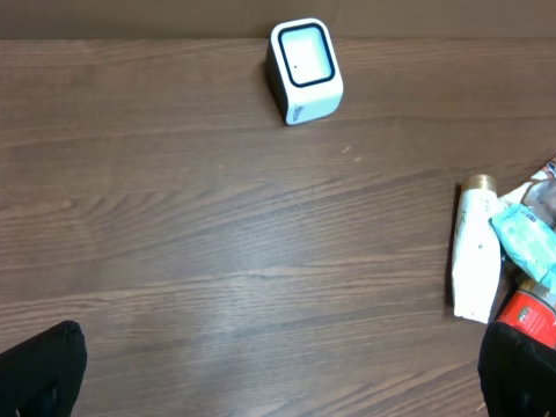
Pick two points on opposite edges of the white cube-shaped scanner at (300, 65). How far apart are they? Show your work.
Physical size ≈ 13.8 cm
Endpoints: (288, 22), (315, 118)
Size in the image = √((315 - 288)² + (118 - 22)²) = 100 px
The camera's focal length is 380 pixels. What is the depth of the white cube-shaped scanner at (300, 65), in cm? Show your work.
Distance = focal length · physical size / size in the image = 380 · 13.8 / 100 = 52.4 cm
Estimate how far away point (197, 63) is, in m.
0.585
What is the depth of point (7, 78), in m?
0.524
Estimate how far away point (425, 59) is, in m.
0.669
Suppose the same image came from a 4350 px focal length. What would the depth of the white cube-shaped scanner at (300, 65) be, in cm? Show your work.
Distance = focal length · physical size / size in the image = 4350 · 13.8 / 100 = 600.3 cm
